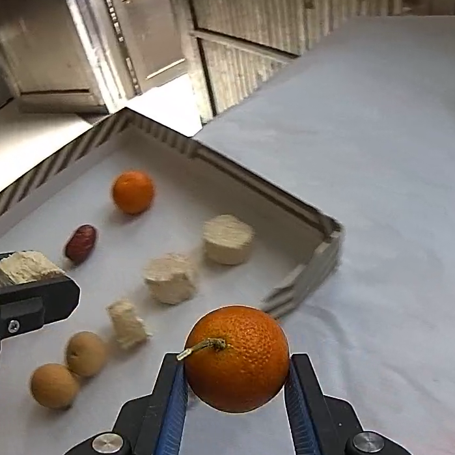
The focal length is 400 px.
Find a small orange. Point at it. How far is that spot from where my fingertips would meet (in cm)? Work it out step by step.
Where the fingertips would meet: at (230, 375), depth: about 12.9 cm
Small orange: at (133, 189), depth: about 27.3 cm
Ahead = object depth - fingertip depth = 27.3 - 12.9 = 14.4 cm
Right of the fingertips: about -6.7 cm
Down from the fingertips: about -8.9 cm
Total distance = sqrt(ahead^2 + right^2 + down^2) = sqrt(14.4^2 + (-6.7)^2 + (-8.9)^2) = 18.2 cm
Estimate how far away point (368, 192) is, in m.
0.269
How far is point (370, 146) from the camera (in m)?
0.297
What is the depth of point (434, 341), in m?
0.199
